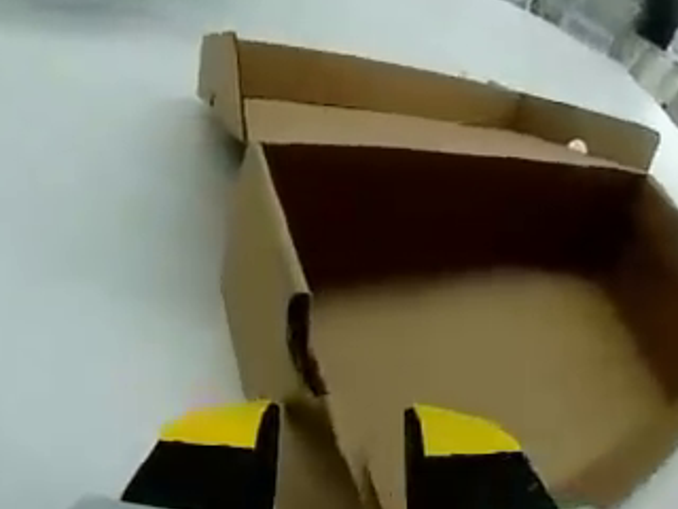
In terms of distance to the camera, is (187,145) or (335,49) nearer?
(187,145)

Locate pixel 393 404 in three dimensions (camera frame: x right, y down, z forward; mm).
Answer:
(25, 70, 198)

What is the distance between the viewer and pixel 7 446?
0.13m

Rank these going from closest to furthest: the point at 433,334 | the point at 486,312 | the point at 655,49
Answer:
the point at 433,334, the point at 486,312, the point at 655,49

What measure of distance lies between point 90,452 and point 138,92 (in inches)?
9.46

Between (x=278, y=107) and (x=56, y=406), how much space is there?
8.81 inches

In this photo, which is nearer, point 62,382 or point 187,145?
point 62,382

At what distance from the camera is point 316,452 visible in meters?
0.10

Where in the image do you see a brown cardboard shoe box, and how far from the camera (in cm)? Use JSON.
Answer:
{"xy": [492, 327], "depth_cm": 24.8}

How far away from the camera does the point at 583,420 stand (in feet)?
0.72

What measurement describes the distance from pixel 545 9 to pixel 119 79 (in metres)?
3.29

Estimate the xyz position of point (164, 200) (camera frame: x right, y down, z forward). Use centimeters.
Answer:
(-9.7, -2.8, 23.4)

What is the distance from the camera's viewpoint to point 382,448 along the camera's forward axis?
7.09 inches

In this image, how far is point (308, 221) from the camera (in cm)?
19.3

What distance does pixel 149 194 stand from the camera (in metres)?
0.23

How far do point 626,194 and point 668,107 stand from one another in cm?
455.0

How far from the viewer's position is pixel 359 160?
6.96 inches

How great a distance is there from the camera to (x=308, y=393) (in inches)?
4.32
